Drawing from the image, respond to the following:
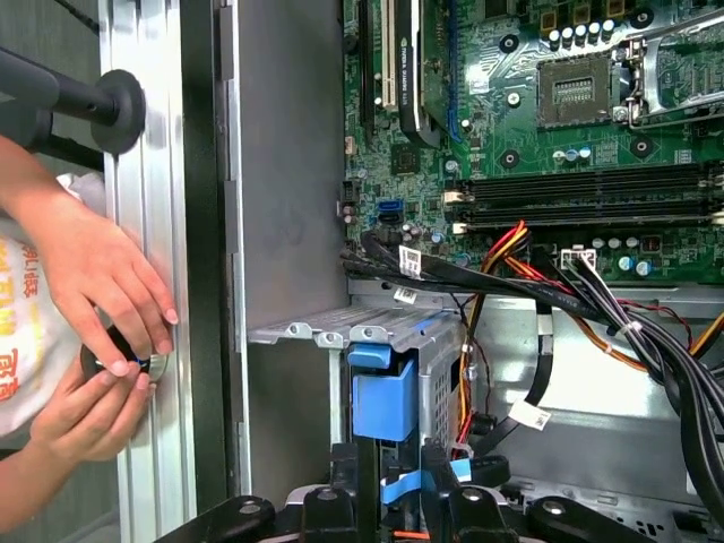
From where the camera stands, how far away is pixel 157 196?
44.2cm

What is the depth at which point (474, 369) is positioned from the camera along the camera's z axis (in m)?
0.251

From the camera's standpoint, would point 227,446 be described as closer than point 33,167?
Yes

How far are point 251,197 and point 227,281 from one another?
48mm

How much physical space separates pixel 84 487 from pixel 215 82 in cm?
187.3

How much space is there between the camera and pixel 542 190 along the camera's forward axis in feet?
0.912

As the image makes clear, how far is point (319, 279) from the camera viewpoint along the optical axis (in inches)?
12.05

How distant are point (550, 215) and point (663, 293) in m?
0.082

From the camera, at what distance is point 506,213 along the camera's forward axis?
0.942 ft

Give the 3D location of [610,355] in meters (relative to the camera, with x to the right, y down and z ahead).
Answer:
(0.152, 0.048, 0.271)

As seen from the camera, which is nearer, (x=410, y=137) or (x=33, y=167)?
(x=410, y=137)

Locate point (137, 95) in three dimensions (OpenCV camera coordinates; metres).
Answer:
(-0.220, -0.179, 0.441)

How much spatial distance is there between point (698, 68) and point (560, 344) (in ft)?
0.584

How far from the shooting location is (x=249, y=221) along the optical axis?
0.224 meters

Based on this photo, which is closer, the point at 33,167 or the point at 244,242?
the point at 244,242

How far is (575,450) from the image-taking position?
30.1 centimetres

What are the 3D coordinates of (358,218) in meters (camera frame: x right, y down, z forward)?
(-0.001, -0.043, 0.335)

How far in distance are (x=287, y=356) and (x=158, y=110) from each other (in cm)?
30.7

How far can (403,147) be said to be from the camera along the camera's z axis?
0.319m

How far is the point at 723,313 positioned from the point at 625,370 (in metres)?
0.068

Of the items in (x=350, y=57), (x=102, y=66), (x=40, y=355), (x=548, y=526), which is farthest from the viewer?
(x=40, y=355)

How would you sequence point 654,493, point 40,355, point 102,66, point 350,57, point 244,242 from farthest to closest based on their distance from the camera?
point 40,355, point 102,66, point 350,57, point 654,493, point 244,242

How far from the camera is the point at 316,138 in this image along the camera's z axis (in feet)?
0.978
